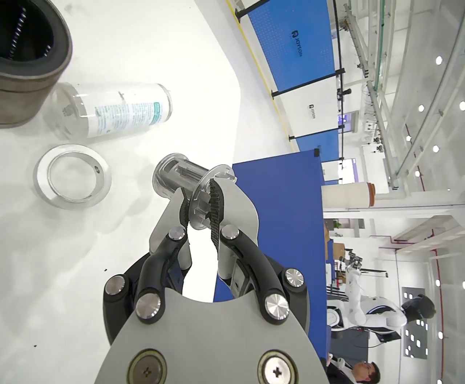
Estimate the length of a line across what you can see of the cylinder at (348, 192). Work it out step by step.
True size: about 7.3 cm
Edges: (348, 183), (349, 208)
Size in the image = sqrt((349 - 348)^2 + (208 - 183)^2) = 25 px
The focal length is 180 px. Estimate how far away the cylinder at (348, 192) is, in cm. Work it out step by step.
Depth = focal length * true size / size in the image = 180 * 7.3 / 25 = 52.6 cm
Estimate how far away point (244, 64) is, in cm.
215.0
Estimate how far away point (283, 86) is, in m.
3.074
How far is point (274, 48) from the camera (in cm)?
249.4
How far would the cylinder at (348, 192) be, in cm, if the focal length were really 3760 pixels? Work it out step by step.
Depth = focal length * true size / size in the image = 3760 * 7.3 / 25 = 1097.9 cm
